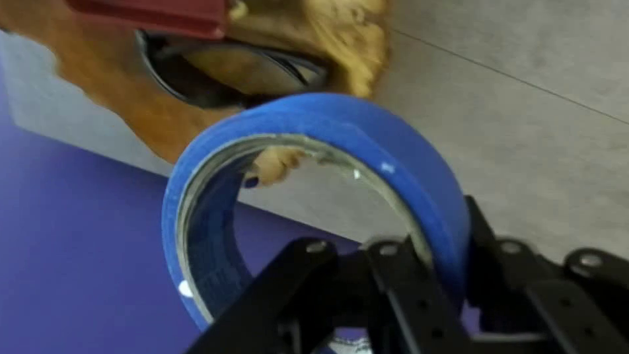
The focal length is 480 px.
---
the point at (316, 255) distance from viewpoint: 12.1 cm
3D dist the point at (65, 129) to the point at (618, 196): 50.0 cm
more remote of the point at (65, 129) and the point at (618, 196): The point at (65, 129)
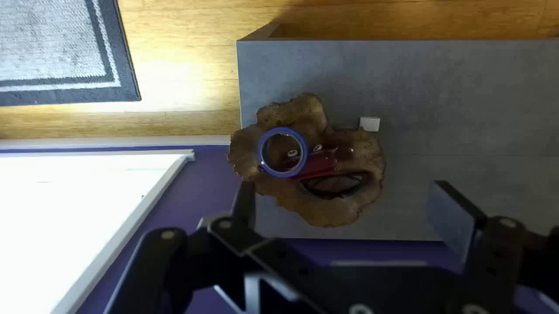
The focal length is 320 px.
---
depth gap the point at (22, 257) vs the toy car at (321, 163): 27.8 cm
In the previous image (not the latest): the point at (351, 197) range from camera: 45.5 cm
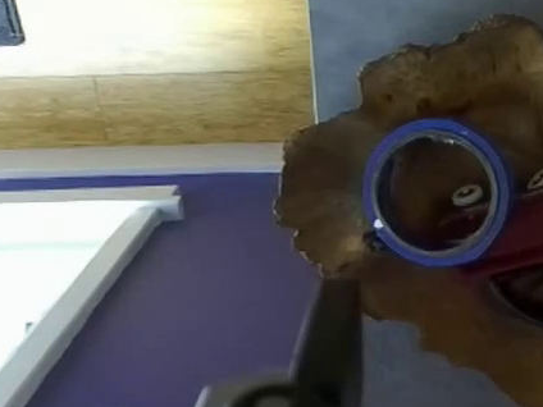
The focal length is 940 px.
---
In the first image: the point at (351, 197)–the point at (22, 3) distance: 28.6 cm
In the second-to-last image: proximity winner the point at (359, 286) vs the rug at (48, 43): The point at (359, 286)
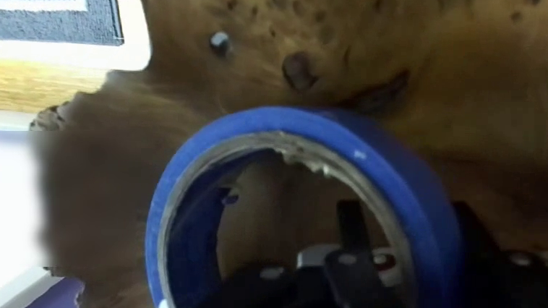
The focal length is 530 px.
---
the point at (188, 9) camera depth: 15.8 cm
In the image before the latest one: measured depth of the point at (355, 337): 13.9 cm
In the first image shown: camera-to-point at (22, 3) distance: 32.8 cm
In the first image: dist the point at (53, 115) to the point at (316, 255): 43.1 cm
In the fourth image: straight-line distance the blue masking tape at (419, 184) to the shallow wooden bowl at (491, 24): 4.6 cm
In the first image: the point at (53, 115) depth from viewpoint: 47.1 cm
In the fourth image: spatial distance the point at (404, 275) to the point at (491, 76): 6.0 cm
